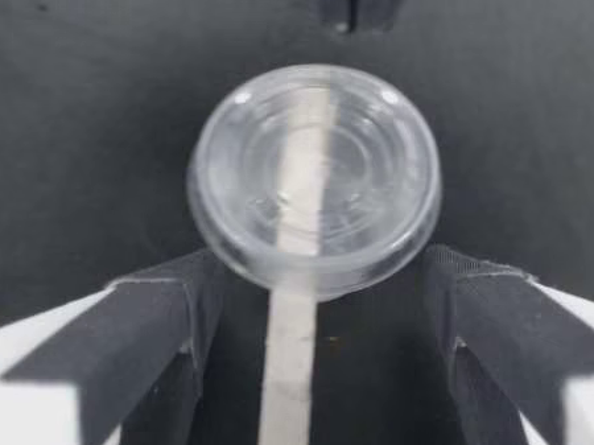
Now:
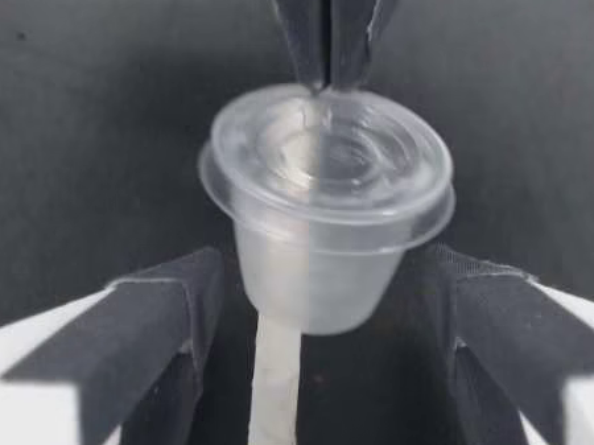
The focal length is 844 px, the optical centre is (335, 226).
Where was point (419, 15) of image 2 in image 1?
out of view
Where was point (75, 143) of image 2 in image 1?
[95, 115]
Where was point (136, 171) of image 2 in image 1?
[154, 142]
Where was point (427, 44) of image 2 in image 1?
[438, 20]
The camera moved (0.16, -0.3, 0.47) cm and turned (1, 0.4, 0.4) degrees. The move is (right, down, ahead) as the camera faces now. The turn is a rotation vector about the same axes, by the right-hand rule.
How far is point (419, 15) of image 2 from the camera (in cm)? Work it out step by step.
In image 1: out of view, so can't triangulate
Depth ≈ 20.6 cm
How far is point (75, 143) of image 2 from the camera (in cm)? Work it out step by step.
In image 1: (95, 115)
Lens distortion: small
With the camera's turn undone = (95, 115) rotated by (-1, -0.4, -0.4) degrees = (88, 131)
Shift in x = 88 - 75 = 13 px
Pixels from centre = 88 - 335 = -247 px
Depth = (focal length · move right - pixels from centre · move ahead) / shift = (844 · 0.16 - (-247) · 0.47) / 13 = (135.04 - (-116.09)) / 13 = 251.13 / 13 = 19.3 cm
